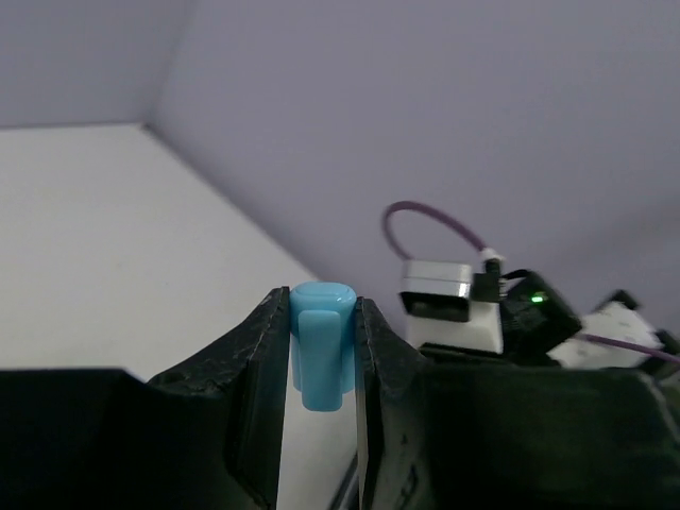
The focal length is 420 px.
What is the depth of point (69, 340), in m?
0.452
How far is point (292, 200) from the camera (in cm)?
80.1
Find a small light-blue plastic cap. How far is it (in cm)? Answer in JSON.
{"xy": [320, 344], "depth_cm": 13.7}
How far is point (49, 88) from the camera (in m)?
0.639
